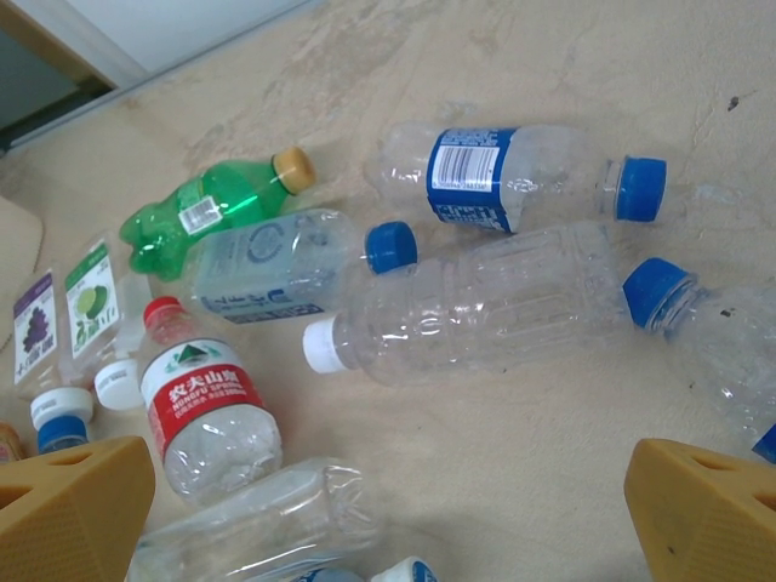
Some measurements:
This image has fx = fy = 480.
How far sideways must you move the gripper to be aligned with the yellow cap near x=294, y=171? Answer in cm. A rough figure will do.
Looks like 7 centimeters to the left.

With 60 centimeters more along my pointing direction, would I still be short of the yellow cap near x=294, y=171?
no

